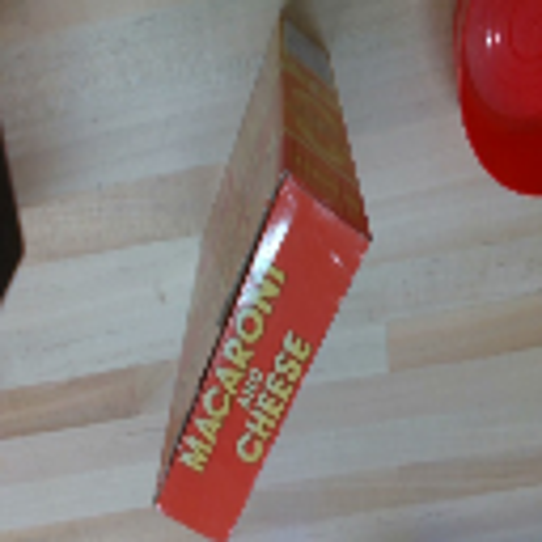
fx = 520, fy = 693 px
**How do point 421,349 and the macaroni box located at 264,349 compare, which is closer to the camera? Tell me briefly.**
I'd say the macaroni box located at 264,349.

